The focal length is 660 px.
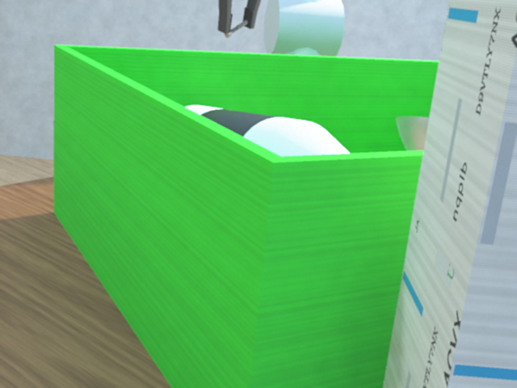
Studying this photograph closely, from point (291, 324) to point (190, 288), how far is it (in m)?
0.06

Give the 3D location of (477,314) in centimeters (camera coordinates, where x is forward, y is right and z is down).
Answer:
(15.5, 5.1, 2.8)

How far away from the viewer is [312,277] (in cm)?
22.2

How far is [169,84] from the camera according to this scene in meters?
0.49

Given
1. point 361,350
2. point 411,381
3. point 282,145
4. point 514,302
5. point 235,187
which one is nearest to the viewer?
point 514,302

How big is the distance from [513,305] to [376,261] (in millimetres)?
81

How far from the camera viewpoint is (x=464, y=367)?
15.9 centimetres

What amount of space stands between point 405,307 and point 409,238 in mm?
21

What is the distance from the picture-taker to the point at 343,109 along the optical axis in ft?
1.88

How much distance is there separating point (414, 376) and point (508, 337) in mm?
41

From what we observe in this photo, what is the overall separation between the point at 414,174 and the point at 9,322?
21.6 centimetres

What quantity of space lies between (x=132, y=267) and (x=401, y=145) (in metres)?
0.36

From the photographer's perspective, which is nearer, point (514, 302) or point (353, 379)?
point (514, 302)

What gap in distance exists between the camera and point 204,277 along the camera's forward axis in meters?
0.25

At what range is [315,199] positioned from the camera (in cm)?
21.2

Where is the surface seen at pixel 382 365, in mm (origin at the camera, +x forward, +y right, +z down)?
(252, 47, 65)

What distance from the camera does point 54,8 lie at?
9.774 ft

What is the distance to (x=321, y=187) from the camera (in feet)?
0.69

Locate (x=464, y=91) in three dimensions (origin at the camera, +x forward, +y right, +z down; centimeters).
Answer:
(16.8, 5.2, -2.6)

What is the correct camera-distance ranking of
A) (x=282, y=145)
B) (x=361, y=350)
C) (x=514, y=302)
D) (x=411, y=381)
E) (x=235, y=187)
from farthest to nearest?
(x=282, y=145) → (x=361, y=350) → (x=235, y=187) → (x=411, y=381) → (x=514, y=302)

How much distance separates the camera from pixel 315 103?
1.824ft
